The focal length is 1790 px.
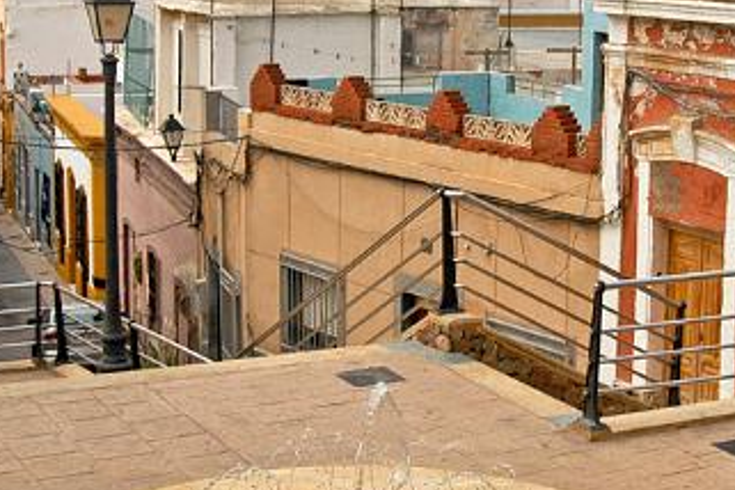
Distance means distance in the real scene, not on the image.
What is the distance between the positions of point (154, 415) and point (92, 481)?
4.21 feet

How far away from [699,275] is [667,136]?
6639mm

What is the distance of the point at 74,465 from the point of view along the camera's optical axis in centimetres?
1007

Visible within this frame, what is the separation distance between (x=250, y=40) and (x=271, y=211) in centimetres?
628

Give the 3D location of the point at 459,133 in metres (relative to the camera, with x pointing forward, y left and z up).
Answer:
(20.71, -1.06, 1.29)

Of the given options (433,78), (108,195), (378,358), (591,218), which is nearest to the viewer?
(378,358)

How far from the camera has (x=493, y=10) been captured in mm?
34266

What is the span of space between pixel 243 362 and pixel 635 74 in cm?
667

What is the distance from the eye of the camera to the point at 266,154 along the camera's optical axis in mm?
24195

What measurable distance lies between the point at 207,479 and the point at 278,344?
50.0ft

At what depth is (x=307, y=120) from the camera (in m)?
23.2

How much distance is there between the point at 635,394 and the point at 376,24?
57.0ft

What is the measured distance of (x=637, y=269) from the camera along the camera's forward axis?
702 inches

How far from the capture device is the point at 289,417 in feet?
36.0

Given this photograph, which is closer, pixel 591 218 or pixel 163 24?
pixel 591 218

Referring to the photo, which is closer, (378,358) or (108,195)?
(378,358)

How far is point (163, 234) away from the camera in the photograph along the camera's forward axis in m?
30.4

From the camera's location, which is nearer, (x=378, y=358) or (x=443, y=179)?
(x=378, y=358)

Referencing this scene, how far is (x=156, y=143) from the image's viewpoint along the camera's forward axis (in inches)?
1239

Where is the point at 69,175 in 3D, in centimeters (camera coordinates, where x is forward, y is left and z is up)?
(3888, 637, 151)

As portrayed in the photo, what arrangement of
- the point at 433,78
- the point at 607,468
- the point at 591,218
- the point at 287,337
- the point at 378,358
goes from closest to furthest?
the point at 607,468 → the point at 378,358 → the point at 591,218 → the point at 287,337 → the point at 433,78

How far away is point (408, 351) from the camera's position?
12.6 metres

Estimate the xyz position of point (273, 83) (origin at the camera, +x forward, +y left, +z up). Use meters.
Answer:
(23.90, 1.25, 2.15)
